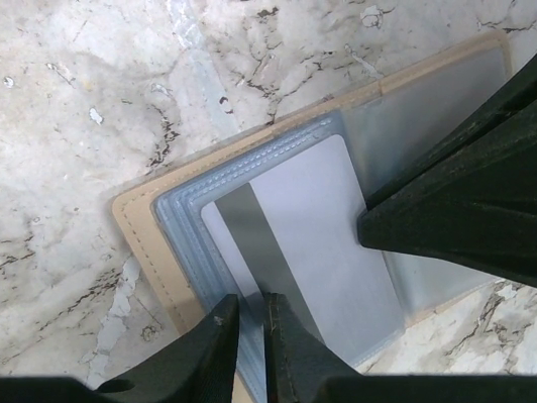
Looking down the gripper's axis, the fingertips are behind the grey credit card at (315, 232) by 2.2 centimeters.
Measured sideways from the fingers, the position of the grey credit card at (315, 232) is 2.3 centimeters to the right.
